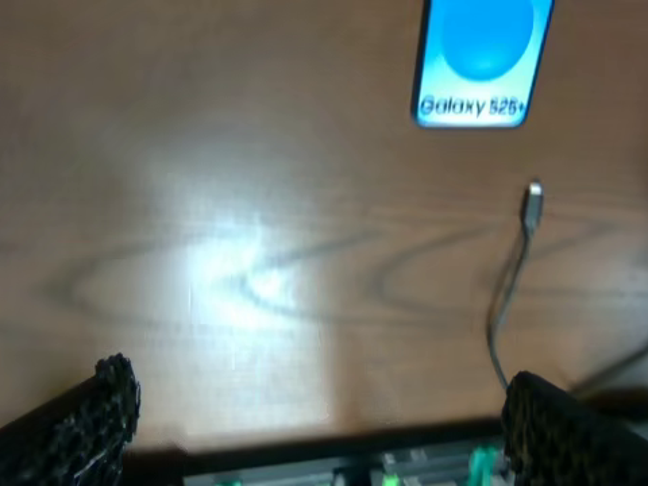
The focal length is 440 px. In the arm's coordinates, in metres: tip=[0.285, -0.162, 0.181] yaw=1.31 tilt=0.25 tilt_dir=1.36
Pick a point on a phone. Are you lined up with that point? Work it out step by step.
Phone: pixel (483, 34)
Where the gripper would land: (241, 166)
Offset right in the image ≈ 0.141 m
Offset up in the image ≈ 0.073 m
Image right, in the arm's axes = (cos(yaw), sin(yaw)) = (cos(1.31), sin(1.31)) = (0.258, 0.966)
Image up, in the arm's axes = (-sin(yaw), cos(yaw)) = (-0.966, 0.258)
Move = offset right × image right + offset up × image up = 0.141 × (0.258, 0.966) + 0.073 × (-0.966, 0.258) = (-0.034, 0.155) m
New position = tip + move = (0.285, -0.162) + (-0.034, 0.155) = (0.251, -0.007) m
Length of the move = √((-0.034)² + 0.155²) = 0.159 m
Lined up (within 0.02 m)? 0.159 ≥ 0.02, so no
